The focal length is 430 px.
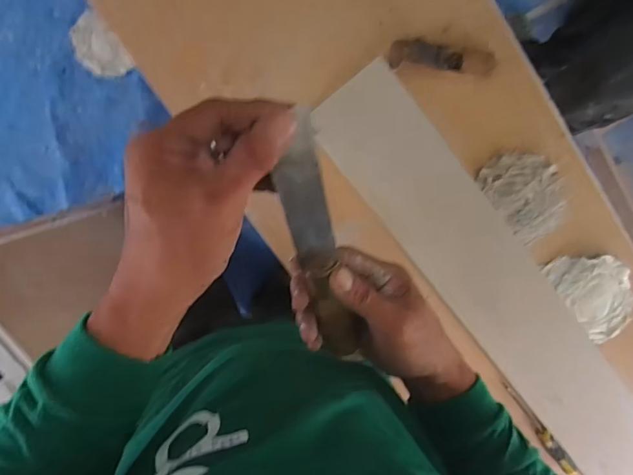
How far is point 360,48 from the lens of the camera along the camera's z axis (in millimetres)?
788

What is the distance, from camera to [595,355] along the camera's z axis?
0.869 meters

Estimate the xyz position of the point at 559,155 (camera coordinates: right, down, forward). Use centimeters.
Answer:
(48.4, -16.4, 85.4)

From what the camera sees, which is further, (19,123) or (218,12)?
(19,123)

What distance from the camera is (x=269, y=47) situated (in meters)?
0.746

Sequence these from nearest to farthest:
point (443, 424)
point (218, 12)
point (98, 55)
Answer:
1. point (443, 424)
2. point (218, 12)
3. point (98, 55)

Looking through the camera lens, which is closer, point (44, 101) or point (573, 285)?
point (573, 285)

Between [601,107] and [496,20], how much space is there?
13.88 inches

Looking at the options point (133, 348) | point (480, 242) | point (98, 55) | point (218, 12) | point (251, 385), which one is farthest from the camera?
point (98, 55)

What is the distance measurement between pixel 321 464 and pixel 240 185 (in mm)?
174

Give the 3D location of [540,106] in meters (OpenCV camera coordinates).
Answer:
(0.434, -0.253, 0.828)

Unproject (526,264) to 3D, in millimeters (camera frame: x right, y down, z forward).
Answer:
(415, 53, 846)

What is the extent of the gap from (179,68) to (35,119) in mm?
844

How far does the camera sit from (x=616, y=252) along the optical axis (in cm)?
88.4

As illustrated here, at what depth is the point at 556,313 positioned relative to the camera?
33.97 inches

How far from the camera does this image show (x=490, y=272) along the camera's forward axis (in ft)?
2.781

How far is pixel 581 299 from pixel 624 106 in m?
0.402

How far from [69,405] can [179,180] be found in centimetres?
14.2

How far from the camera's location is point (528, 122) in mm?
845

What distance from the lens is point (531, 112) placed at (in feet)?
2.736

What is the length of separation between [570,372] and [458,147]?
20.31 inches

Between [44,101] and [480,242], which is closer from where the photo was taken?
[480,242]

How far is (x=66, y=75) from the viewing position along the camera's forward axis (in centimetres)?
129.7
